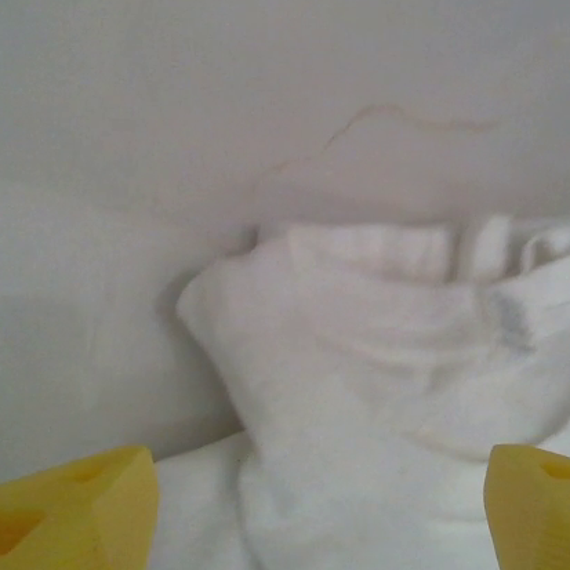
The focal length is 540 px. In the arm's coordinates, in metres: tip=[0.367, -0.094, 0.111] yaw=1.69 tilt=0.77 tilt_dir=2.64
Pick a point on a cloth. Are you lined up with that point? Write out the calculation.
Cloth: at (423, 396)
Where the gripper would land, going straight down: (181, 420)
Error right in the image ≈ 0.077 m
Error up in the image ≈ 0.005 m
Image right, in the arm's axes = (cos(yaw), sin(yaw)) = (cos(1.69), sin(1.69)) = (-0.119, 0.993)
Image up, in the arm's axes = (-sin(yaw), cos(yaw)) = (-0.993, -0.119)
Move = error right · image right + error up · image up = 0.077 · (-0.119, 0.993) + 0.005 · (-0.993, -0.119) = (-0.014, 0.076) m
Goal = tip + move = (0.367, -0.094) + (-0.014, 0.076) = (0.353, -0.018) m
Length of the move = √((-0.014)² + 0.076²) = 0.077 m
Lined up (within 0.02 m)? 0.077 ≥ 0.02, so no
